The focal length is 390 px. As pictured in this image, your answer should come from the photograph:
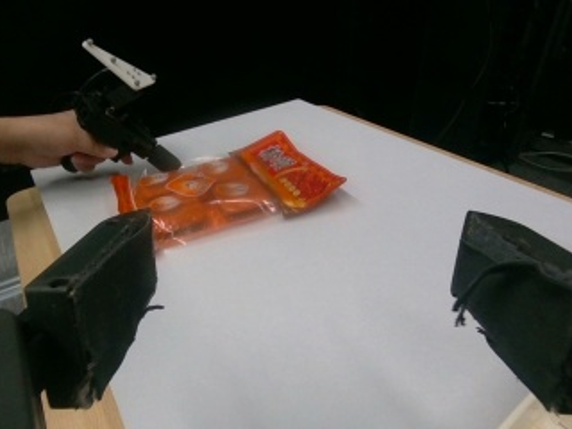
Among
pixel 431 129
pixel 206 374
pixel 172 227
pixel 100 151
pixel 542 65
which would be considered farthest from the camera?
pixel 431 129

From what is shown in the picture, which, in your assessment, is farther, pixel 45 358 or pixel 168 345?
pixel 168 345

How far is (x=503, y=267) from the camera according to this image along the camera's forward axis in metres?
0.078

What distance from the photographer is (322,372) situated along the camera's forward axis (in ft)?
0.918

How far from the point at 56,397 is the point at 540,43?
5.684 feet

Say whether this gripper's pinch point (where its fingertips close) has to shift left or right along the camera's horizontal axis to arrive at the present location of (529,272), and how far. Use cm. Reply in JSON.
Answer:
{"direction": "right", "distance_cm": 4.1}

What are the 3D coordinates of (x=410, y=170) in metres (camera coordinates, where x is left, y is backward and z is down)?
(-0.165, -0.527, -0.058)

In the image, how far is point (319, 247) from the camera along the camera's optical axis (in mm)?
398

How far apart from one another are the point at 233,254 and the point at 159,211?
0.370 ft

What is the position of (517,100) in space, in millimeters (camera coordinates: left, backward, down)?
(-948, -1637, -467)

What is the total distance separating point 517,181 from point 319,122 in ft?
1.040

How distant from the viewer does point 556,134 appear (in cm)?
205.2

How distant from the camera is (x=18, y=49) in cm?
102.0

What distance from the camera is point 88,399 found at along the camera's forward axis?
0.068 meters

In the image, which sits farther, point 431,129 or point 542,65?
point 431,129

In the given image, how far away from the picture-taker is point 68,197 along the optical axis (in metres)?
0.490

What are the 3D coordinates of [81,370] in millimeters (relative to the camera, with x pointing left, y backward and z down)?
(35, -65, 27)

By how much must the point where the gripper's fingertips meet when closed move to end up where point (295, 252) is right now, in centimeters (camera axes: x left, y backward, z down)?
(-0.7, -27.9, 3.2)

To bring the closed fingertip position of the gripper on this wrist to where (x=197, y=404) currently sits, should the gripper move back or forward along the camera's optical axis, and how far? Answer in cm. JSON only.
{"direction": "forward", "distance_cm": 14.7}

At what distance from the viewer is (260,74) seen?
149.0 cm

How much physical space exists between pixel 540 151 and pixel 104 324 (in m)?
2.316

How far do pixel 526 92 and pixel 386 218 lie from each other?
4.714ft

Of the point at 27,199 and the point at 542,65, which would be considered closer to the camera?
the point at 27,199

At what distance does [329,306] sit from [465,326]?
10.6cm

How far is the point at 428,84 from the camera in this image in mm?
1614

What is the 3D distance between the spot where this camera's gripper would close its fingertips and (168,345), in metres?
0.231

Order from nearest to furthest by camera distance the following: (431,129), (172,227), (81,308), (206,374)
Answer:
1. (81,308)
2. (206,374)
3. (172,227)
4. (431,129)
